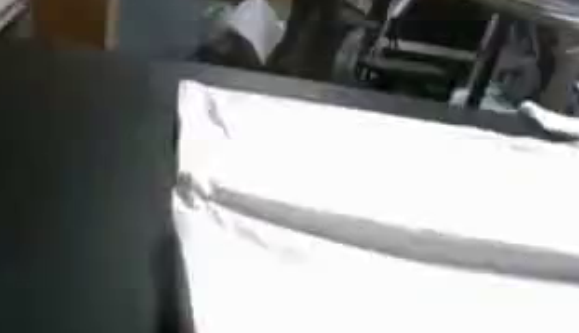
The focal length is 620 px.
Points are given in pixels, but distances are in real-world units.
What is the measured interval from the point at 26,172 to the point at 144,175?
0.07m

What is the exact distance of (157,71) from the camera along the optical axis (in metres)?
0.51

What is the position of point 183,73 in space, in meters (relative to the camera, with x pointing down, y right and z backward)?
(-0.079, -0.091, -0.523)

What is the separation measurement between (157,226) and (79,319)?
0.08 meters

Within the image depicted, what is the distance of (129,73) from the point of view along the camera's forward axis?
1.620ft

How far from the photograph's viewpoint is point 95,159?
34.8 cm

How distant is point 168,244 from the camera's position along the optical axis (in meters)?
0.29

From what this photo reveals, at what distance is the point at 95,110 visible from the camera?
16.29 inches

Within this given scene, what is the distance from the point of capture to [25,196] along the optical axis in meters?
0.30

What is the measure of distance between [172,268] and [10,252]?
0.238ft

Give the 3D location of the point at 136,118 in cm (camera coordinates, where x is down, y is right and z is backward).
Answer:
(-3.3, -10.5, -41.4)

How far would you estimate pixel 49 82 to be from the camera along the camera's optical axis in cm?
44.2

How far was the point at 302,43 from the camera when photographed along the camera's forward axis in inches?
69.76

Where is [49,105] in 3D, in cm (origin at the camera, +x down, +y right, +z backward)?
(-4.3, -16.4, -40.4)

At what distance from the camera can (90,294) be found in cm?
24.0
